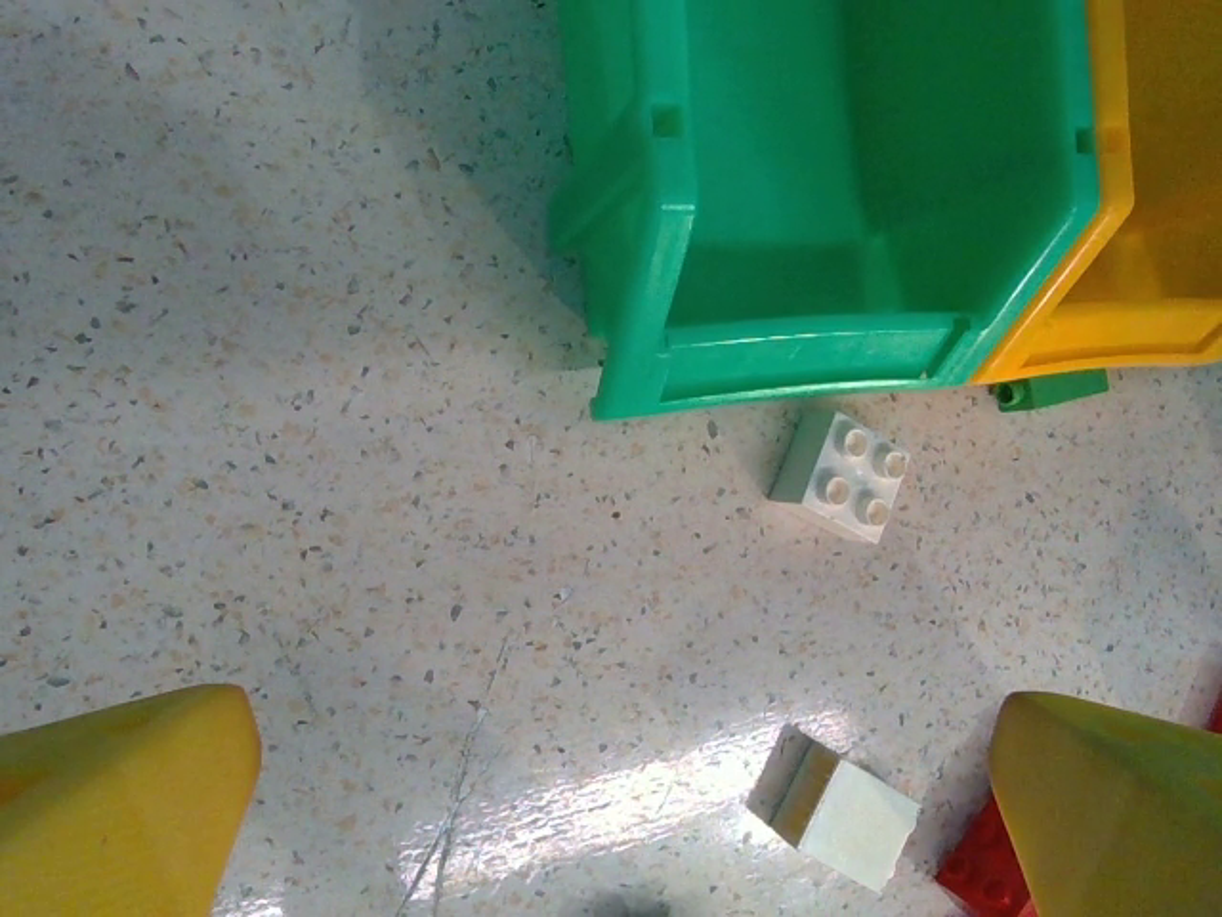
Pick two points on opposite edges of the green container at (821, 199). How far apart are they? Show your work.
True span ≈ 13.8 cm
Opposite edges: (552, 210), (1096, 210)
Span in pixels = 1096 - 552 = 544 px
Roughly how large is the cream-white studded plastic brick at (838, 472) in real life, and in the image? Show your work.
True span ≈ 3.6 cm
Opposite edges: (791, 449), (894, 500)
Span in pixels = √((894 - 791)² + (500 - 449)²) = 115 px
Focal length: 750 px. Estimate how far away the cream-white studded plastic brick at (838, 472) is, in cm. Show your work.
Distance = focal length × true span / span in pixels = 750 × 3.6 / 115 = 23.5 cm
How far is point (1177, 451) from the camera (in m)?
0.307
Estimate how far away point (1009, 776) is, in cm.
8.9
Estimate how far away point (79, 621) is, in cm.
17.7
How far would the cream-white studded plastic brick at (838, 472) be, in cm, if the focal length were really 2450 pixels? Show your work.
Distance = focal length × true span / span in pixels = 2450 × 3.6 / 115 = 76.7 cm
